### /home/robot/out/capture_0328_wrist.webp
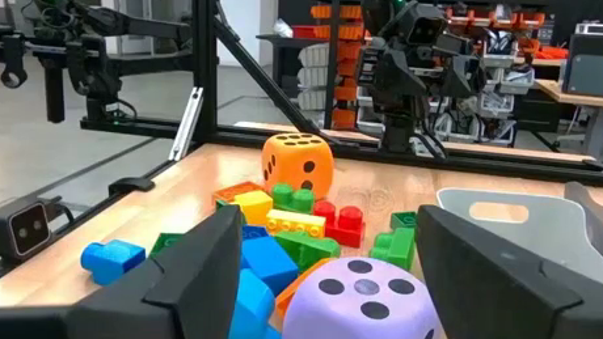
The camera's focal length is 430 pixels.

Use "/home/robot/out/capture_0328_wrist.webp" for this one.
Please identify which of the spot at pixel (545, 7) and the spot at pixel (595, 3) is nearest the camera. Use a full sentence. In the comparison between the spot at pixel (545, 7) and the spot at pixel (595, 3), the closer to the camera is the spot at pixel (545, 7).
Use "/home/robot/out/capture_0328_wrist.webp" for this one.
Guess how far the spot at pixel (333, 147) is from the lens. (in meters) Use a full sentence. The distance from the camera to the spot at pixel (333, 147) is 0.77 meters.
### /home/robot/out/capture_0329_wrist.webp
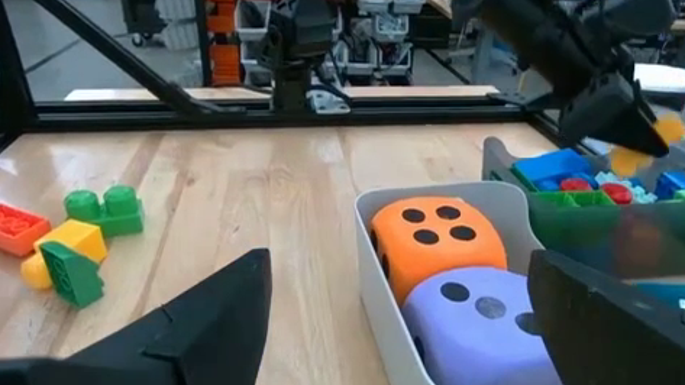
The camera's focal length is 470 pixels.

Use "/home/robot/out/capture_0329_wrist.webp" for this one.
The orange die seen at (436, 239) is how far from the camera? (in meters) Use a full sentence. In camera coordinates, the orange die seen at (436, 239) has a depth of 0.30 meters.
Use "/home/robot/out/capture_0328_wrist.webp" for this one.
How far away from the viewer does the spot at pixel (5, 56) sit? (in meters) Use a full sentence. Along the camera's viewing axis, the spot at pixel (5, 56) is 0.68 meters out.
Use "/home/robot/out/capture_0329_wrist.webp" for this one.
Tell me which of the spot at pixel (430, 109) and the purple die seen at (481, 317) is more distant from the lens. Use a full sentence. When the spot at pixel (430, 109) and the purple die seen at (481, 317) are compared by camera distance, the farther is the spot at pixel (430, 109).
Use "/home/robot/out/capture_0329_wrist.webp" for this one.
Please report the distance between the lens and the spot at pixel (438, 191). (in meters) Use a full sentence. The spot at pixel (438, 191) appears at a camera distance of 0.37 meters.
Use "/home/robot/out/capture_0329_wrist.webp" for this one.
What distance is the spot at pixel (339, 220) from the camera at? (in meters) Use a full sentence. From where the picture was taken, the spot at pixel (339, 220) is about 0.47 meters away.
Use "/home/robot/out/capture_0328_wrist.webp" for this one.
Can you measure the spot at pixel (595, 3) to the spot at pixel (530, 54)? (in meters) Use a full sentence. The spot at pixel (595, 3) and the spot at pixel (530, 54) are 3.13 meters apart.
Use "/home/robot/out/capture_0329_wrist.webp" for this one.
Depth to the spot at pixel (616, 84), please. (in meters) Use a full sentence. The scene depth at the spot at pixel (616, 84) is 0.33 meters.
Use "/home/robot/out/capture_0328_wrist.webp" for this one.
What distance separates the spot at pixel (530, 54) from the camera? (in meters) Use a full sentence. Looking through the camera, the spot at pixel (530, 54) is about 2.17 meters away.
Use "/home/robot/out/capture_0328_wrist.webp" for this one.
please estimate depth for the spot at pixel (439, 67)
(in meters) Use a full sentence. The estimated depth of the spot at pixel (439, 67) from the camera is 0.61 meters.
